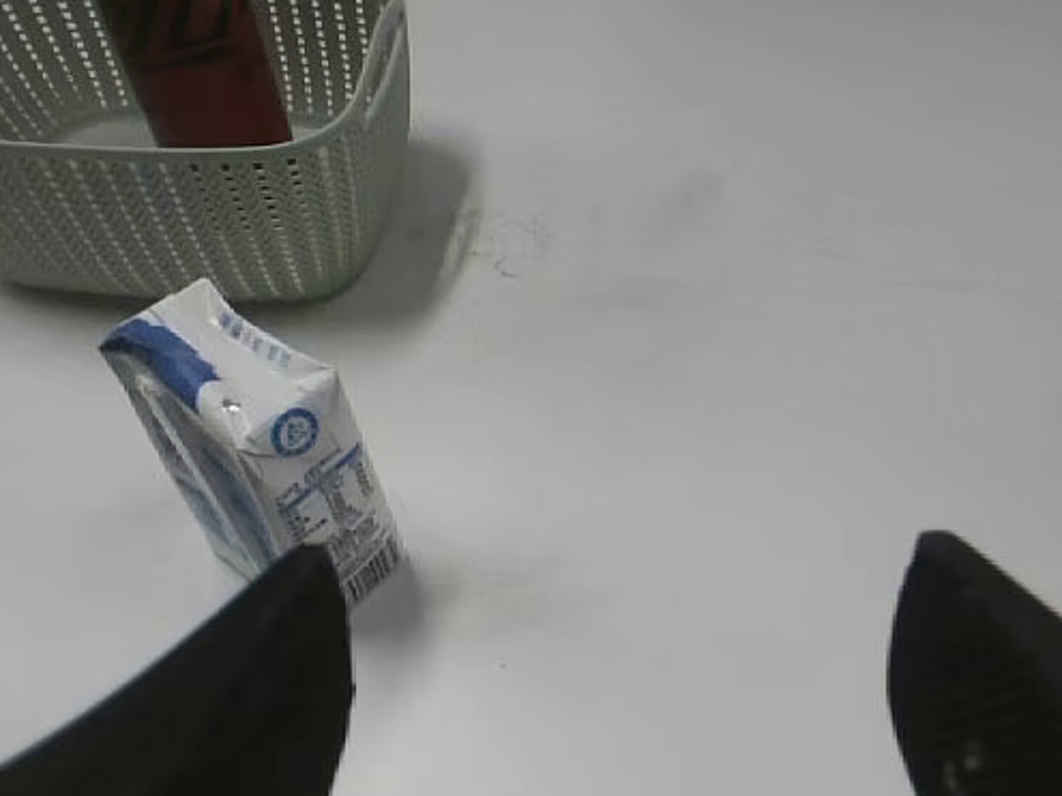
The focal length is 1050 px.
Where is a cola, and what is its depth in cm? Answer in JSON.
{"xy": [192, 41], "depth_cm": 40.0}
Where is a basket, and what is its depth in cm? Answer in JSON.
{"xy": [204, 198], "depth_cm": 37.8}
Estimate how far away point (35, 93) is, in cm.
51.2
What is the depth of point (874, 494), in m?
0.380
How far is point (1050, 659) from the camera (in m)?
0.091
